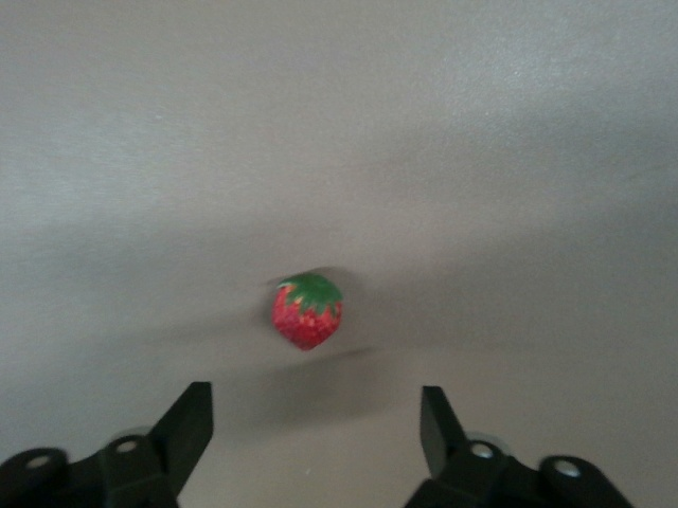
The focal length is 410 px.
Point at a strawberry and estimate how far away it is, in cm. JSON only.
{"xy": [307, 306], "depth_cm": 17.2}
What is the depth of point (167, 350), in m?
0.202
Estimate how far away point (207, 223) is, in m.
0.188
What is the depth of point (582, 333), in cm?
19.8
